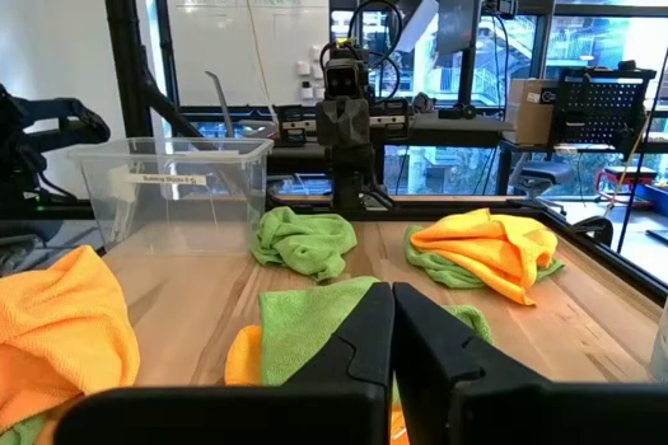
### Should a centred tool travel towards or away from the left side of the frame to grab the green towel at (x=27, y=427)?
towards

### If you stood opposite the camera facing the lens, which side is the green towel at (x=27, y=427) on, right or left?
right

### Turning the camera which way, left or right, would succeed in moving the orange cloth at (x=496, y=246) toward the centre of the frame?
right

### If the camera were level and pointing due south, would the orange microfiber towel at (x=38, y=341) be toward the west or east?
east

